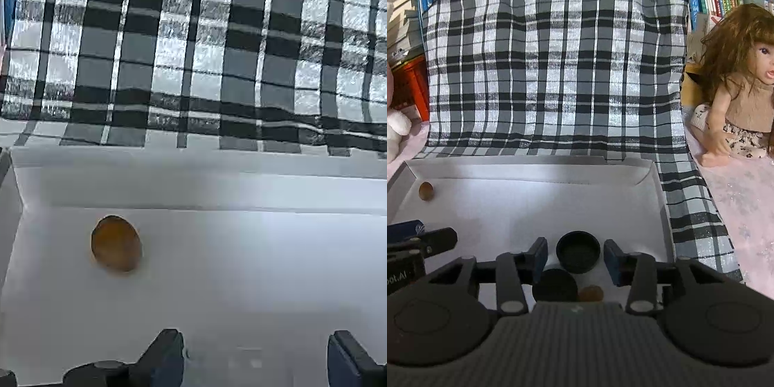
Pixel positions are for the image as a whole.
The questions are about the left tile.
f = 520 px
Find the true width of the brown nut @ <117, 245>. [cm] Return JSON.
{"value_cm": 2.2}
